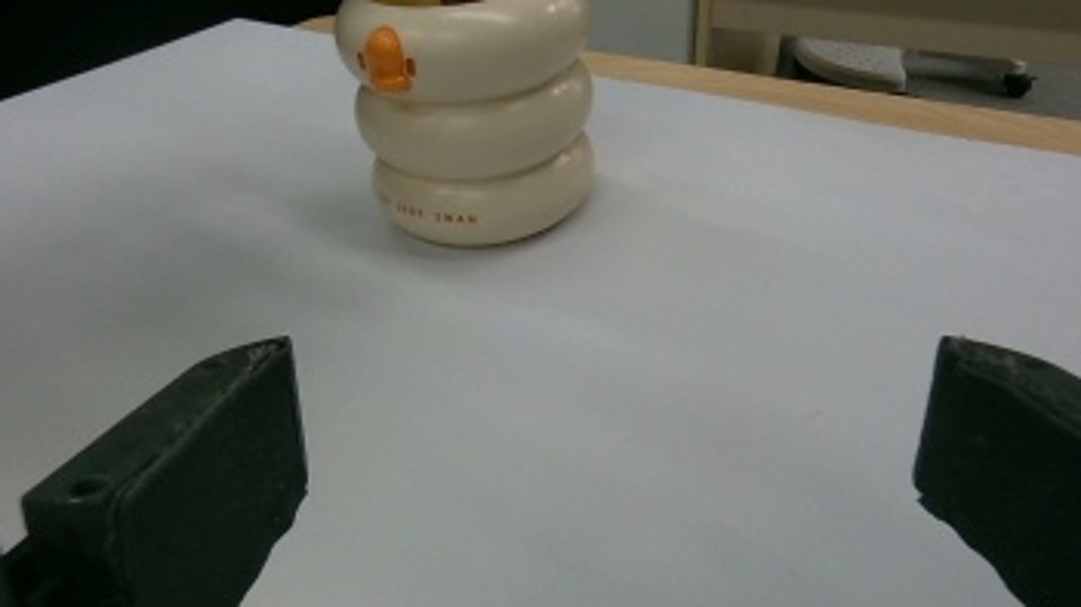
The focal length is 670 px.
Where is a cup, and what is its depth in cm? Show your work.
Position in the image: (469, 103)
Edges: (354, 103), (588, 94)
Apparent size = √((588 - 354)² + (103 - 94)²) = 234 px
Actual size ≈ 9.5 cm
Distance from the camera = focal length · actual size / apparent size = 670 · 9.5 / 234 = 27.2 cm
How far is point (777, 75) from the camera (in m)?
1.91
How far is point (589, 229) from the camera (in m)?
0.30
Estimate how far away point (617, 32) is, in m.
1.53
